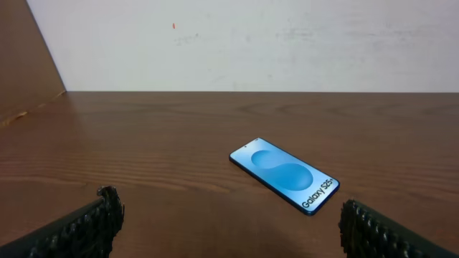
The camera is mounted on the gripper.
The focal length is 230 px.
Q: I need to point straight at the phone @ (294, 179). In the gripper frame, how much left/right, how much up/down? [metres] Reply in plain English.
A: The in-plane displacement from the gripper axis to the phone @ (294, 179) amounts to 0.089 m to the right and 0.137 m down.
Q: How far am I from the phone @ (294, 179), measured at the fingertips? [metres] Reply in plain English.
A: The straight-line distance between the gripper tips and the phone @ (294, 179) is 0.254 m.
